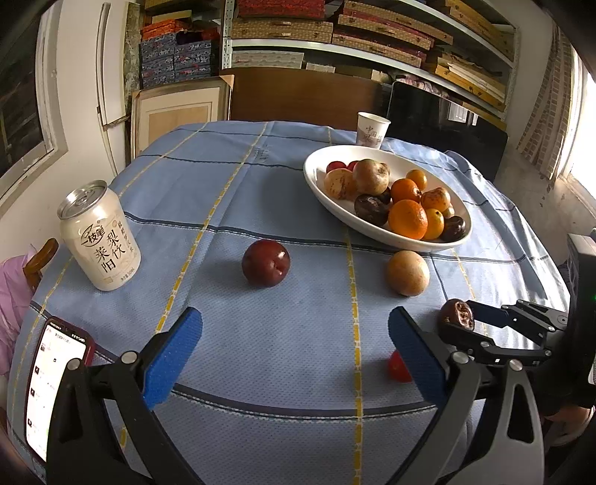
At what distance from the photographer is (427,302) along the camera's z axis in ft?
0.647

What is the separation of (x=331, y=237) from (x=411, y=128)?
1211 mm

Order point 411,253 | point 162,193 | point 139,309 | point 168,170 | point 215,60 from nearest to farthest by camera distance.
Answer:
point 139,309
point 411,253
point 162,193
point 168,170
point 215,60

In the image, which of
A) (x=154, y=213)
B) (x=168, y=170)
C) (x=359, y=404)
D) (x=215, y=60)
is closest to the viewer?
(x=359, y=404)

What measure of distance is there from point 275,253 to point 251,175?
189mm

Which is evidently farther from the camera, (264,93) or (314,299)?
(264,93)

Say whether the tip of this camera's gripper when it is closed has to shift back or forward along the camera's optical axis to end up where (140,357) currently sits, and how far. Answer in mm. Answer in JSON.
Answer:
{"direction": "back", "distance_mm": 67}

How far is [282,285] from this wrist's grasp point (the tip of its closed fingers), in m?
0.070

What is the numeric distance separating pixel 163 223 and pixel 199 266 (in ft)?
0.287

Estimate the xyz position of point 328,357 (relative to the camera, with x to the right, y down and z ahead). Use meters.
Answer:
(0.026, 0.083, 0.157)

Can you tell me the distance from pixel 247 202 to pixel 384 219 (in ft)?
0.547

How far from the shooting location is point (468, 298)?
7.99 inches

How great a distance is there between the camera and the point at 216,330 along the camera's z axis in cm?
16.3

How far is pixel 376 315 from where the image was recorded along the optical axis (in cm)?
18.5

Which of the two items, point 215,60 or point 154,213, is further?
point 215,60

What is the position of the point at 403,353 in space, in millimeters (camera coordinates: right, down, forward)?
(50, 49, 88)

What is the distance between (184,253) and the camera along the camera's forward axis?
213 millimetres

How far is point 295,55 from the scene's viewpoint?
943mm

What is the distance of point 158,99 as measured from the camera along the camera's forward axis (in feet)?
3.120

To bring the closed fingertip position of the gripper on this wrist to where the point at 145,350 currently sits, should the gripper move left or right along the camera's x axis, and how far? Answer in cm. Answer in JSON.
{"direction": "left", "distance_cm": 5.8}

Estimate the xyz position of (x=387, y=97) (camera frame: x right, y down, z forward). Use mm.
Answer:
(531, -843, 1031)

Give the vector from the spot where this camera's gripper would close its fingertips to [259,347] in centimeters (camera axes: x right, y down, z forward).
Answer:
(-2.6, 4.0, 2.7)

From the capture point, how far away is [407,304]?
195mm

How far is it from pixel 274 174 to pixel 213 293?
21.9cm

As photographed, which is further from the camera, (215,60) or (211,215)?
(215,60)

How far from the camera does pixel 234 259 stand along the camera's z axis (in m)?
0.214

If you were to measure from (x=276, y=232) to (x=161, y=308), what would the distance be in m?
0.141
